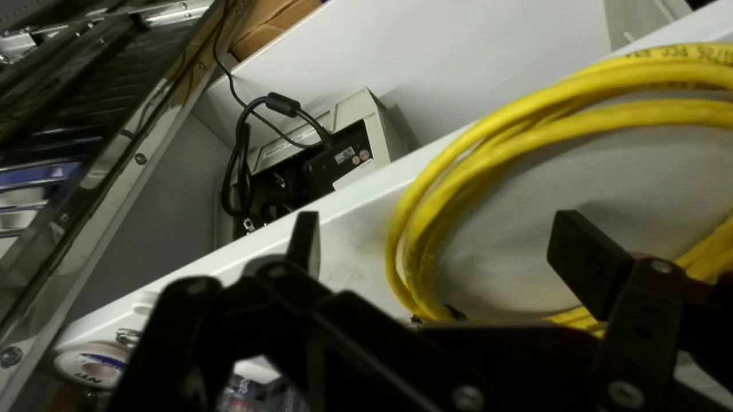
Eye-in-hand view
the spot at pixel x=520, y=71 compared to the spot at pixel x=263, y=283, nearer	the spot at pixel x=263, y=283
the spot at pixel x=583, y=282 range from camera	13.9 cm
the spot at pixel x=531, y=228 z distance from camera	17.4 cm
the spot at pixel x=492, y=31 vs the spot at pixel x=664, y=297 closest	the spot at pixel x=664, y=297
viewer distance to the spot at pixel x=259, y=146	52.0 cm
